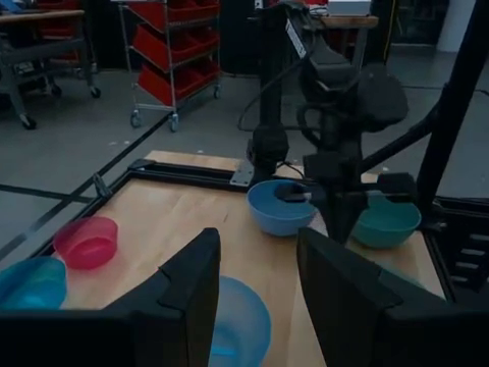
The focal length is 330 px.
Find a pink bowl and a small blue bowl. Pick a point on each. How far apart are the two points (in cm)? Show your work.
Pink bowl: pixel (87, 239), depth ~ 66.9 cm
Small blue bowl: pixel (242, 320), depth ~ 49.0 cm
Difference in the image plane ~ 32.4 cm
Depth difference = 66.9 - 49.0 = 17.9 cm
Straight-line distance = sqrt(difference in the image plane**2 + depth difference**2) = sqrt(32.4**2 + 17.9**2) = 37.0 cm
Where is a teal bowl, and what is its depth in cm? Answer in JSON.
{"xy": [389, 220], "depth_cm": 69.1}
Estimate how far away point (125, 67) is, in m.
5.125
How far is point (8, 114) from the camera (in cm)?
366.8
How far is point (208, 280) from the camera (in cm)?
8.0
